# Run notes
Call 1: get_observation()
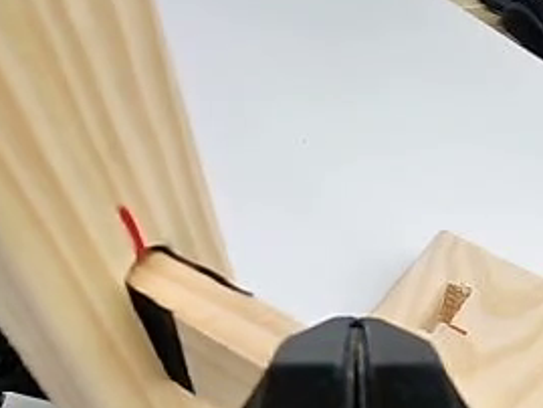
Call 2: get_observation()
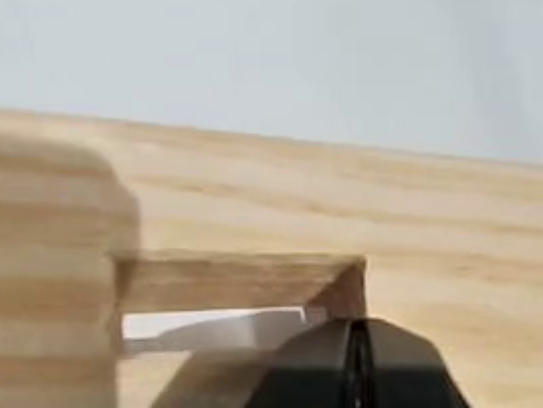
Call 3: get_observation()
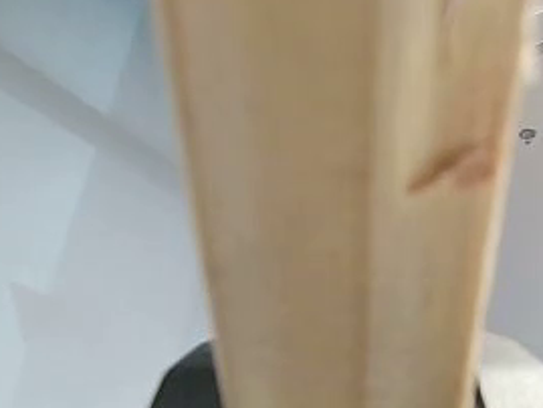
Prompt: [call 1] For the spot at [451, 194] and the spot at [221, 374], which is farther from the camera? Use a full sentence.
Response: Of the spot at [451, 194] and the spot at [221, 374], the one sitting further away is the spot at [451, 194].

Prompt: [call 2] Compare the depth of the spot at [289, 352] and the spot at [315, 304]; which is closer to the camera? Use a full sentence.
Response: In the comparison between the spot at [289, 352] and the spot at [315, 304], the closer to the camera is the spot at [289, 352].

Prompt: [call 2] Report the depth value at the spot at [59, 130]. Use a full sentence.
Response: From where the picture was taken, the spot at [59, 130] is about 10.4 centimeters away.

